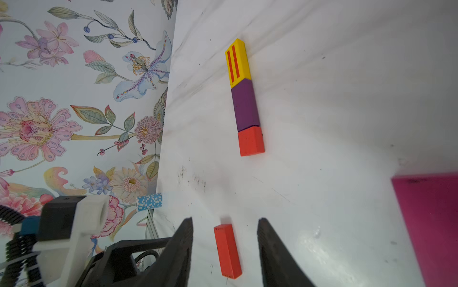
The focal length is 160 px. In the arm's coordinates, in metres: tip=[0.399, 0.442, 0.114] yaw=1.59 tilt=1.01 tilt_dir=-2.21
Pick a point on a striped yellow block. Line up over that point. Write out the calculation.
Striped yellow block: pixel (237, 61)
Spot straight below the gripper: (304, 199)
Offset right in the picture ≈ -0.074 m
Offset up in the picture ≈ 0.155 m
Picture right, in the arm's axes = (cos(yaw), sin(yaw)) = (cos(1.59), sin(1.59)) = (-0.019, 1.000)
Picture up, in the arm's axes = (-sin(yaw), cos(yaw)) = (-1.000, -0.019)
Move = offset right × picture right + offset up × picture up = -0.074 × (-0.019, 1.000) + 0.155 × (-1.000, -0.019) = (-0.154, -0.077) m
Target = tip + move = (0.399, 0.442) + (-0.154, -0.077) = (0.245, 0.365) m
Distance to move = √((-0.154)² + (-0.077)²) = 0.172 m
Lined up before the move (within 0.02 m)? 0.172 ≥ 0.02, so no
